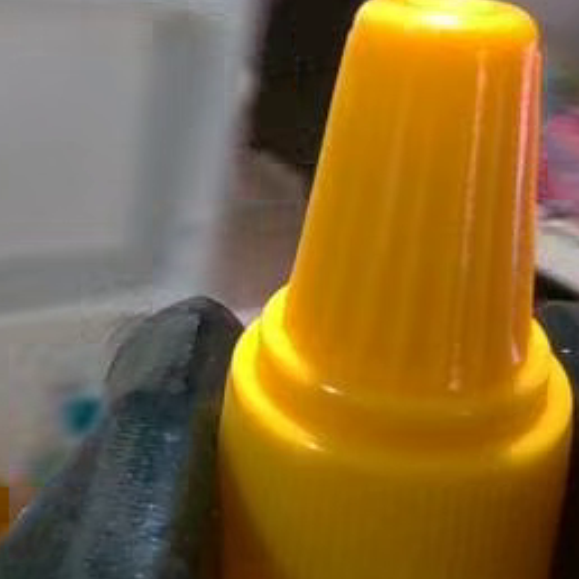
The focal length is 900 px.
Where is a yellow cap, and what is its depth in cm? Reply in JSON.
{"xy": [398, 409], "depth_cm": 6.6}
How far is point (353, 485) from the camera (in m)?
0.067
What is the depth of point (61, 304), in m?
0.562
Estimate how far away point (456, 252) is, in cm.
6.4
